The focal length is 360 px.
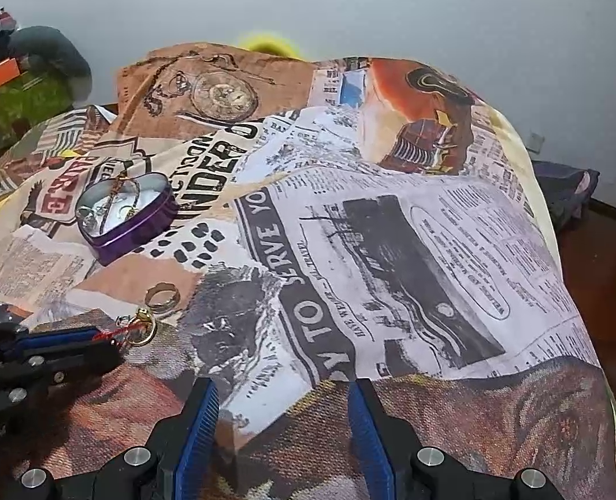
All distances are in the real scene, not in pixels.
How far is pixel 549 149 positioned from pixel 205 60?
60.48 inches

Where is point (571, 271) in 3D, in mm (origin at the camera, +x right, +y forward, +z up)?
(1064, 1153, -39)

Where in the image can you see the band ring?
[162, 298]

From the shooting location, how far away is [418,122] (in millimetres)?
562

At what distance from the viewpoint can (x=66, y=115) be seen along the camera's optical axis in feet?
3.00

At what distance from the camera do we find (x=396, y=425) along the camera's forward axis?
0.09 meters

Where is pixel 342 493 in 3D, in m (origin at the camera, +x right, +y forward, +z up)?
(0.016, 0.123, -0.100)

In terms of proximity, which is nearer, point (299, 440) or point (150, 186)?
point (299, 440)

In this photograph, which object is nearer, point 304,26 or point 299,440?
point 299,440

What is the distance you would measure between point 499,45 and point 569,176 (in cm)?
59.2

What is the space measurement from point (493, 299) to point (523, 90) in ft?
4.80

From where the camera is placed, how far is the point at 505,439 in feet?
0.48

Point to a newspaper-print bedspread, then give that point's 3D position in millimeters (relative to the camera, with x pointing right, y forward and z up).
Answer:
(406, 266), at (73, 256, -11)

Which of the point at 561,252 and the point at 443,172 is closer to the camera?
the point at 443,172

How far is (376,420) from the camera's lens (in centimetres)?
8.8

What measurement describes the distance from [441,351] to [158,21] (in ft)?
5.30

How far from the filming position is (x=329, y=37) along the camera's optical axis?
1.23m

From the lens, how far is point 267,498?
0.11 metres

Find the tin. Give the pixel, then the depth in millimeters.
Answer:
(129, 215), 293 millimeters

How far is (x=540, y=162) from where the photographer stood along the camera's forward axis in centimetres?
128.2
